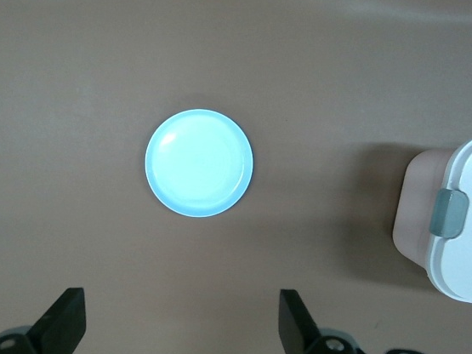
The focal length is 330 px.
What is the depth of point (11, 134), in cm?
57.9
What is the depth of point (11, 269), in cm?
60.4
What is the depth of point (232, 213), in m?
0.60
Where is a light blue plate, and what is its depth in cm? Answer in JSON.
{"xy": [198, 157], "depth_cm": 58.1}
